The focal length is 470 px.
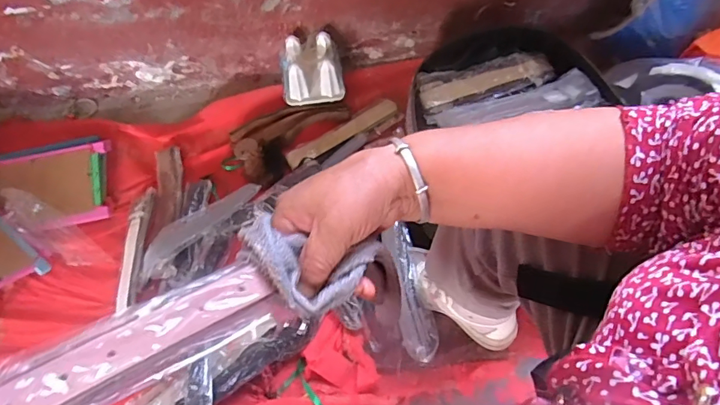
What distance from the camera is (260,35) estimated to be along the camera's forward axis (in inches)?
37.88

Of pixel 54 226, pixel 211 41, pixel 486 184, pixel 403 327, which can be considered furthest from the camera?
pixel 211 41

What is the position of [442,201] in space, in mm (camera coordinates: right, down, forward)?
(58, -1, 330)

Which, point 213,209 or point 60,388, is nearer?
point 60,388

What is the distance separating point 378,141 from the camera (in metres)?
0.95

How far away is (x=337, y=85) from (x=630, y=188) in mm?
721

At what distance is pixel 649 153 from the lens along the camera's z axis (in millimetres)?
315

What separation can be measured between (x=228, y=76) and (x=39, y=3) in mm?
360

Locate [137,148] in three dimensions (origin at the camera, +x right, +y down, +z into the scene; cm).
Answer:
(-46.0, -11.2, 97.1)

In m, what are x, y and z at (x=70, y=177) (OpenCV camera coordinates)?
(-0.558, -0.048, 0.906)

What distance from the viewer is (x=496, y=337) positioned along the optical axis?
757mm

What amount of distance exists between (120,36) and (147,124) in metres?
0.18

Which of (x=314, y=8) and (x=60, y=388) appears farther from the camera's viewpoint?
(x=314, y=8)

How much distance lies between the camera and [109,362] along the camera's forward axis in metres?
0.25

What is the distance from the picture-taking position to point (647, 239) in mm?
333

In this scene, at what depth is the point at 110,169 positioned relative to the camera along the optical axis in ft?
3.12

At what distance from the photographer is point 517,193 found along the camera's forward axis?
0.33m

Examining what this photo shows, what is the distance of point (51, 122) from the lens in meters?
1.03

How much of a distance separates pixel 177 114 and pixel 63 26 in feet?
0.84

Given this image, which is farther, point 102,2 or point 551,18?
point 551,18

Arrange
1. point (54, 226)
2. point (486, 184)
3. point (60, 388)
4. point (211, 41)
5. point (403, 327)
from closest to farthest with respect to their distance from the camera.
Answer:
point (60, 388)
point (486, 184)
point (403, 327)
point (54, 226)
point (211, 41)

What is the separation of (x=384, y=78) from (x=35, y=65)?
0.72m

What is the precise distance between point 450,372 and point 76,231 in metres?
0.71
